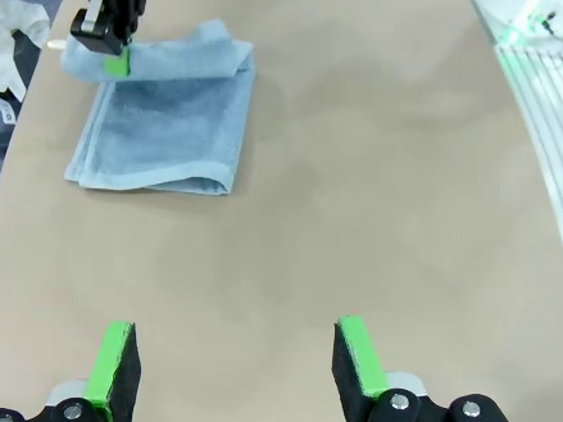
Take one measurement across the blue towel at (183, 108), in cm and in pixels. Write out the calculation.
Physical size ≈ 17.4 cm
Edges: (92, 111), (248, 106)
Size in pixels = √((248 − 92)² + (111 − 106)²) = 156 px
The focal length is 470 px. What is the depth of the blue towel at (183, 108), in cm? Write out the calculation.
Depth = focal length × physical size / size in pixels = 470 × 17.4 / 156 = 52.4 cm
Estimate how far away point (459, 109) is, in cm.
48.0
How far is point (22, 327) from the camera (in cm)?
39.0
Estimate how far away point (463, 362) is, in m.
0.357
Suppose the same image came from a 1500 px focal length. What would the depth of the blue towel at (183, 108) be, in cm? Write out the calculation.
Depth = focal length × physical size / size in pixels = 1500 × 17.4 / 156 = 167.3 cm
